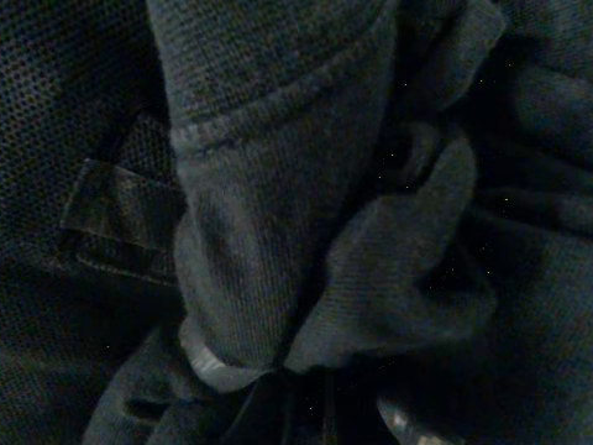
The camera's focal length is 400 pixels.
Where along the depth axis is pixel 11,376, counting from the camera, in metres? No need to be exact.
0.11 metres.
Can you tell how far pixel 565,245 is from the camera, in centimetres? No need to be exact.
About 9 centimetres from the camera.
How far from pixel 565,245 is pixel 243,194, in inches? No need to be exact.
roughly 3 inches
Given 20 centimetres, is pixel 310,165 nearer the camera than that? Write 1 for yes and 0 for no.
1
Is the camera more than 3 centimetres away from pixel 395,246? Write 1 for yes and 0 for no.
1
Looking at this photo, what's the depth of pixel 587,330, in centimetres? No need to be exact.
It's about 9 centimetres away.
